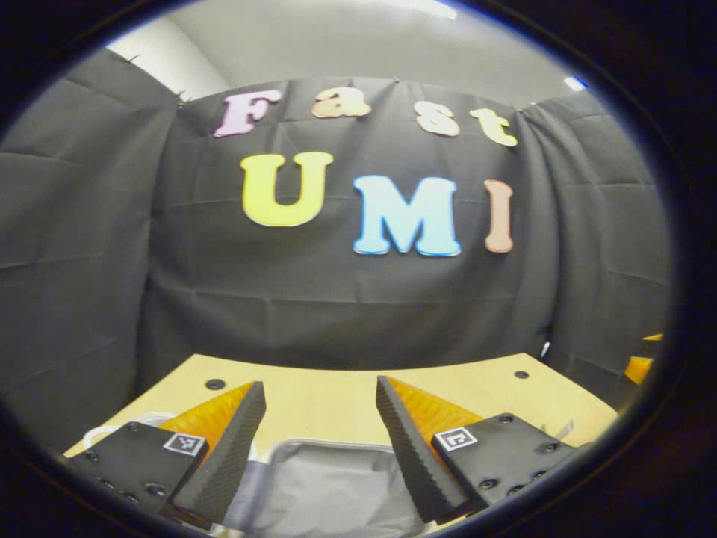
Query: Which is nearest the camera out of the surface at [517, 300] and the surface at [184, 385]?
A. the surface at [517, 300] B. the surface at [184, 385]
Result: B.
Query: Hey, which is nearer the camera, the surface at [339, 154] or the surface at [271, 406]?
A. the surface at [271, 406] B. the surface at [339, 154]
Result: A.
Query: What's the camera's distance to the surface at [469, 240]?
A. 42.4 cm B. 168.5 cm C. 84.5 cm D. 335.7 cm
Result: C.
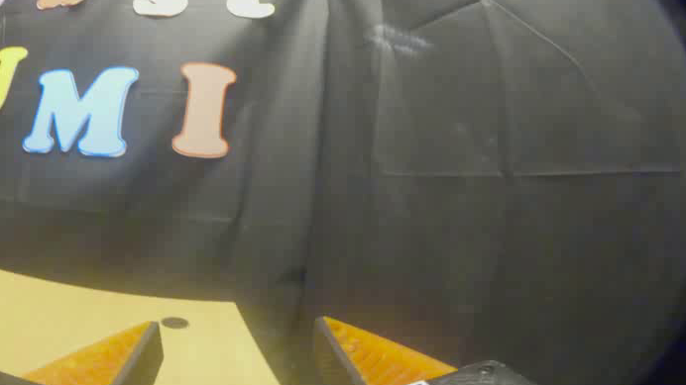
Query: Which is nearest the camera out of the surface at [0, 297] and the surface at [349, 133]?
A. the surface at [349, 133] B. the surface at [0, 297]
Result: B.
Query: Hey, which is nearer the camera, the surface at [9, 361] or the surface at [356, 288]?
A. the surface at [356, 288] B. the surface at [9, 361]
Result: B.
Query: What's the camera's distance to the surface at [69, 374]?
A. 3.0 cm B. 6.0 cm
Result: B.
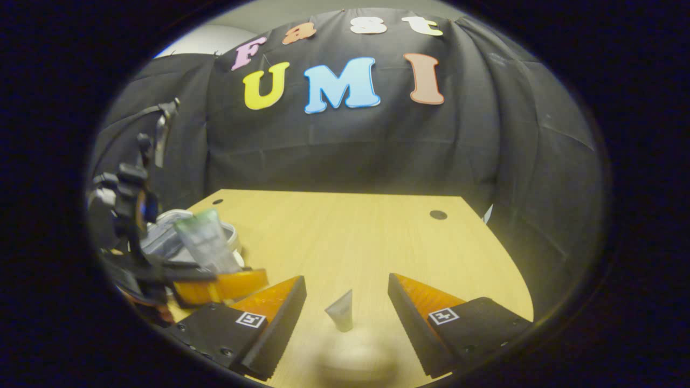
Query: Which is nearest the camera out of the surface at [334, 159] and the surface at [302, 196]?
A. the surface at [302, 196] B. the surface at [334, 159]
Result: A.
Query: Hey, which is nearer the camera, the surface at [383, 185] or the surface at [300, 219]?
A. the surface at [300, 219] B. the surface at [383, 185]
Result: A.
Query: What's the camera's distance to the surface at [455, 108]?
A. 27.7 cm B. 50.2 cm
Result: B.
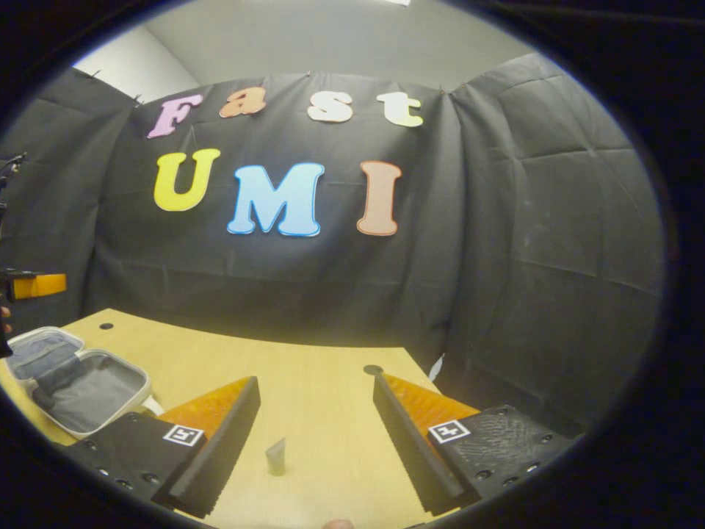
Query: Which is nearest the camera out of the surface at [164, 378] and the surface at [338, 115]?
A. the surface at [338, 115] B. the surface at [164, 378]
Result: B.
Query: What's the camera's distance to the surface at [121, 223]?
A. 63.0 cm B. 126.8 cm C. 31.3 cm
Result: A.
